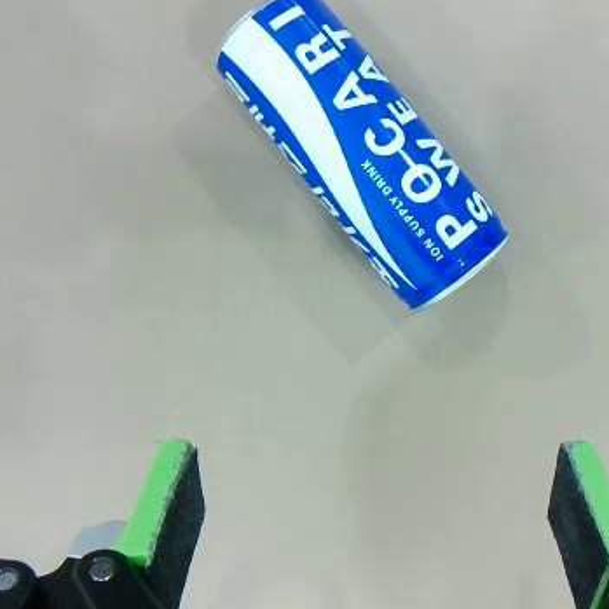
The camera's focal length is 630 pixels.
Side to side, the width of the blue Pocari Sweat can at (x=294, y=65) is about 1.9 in.
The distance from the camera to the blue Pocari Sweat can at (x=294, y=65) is 8.8 in.
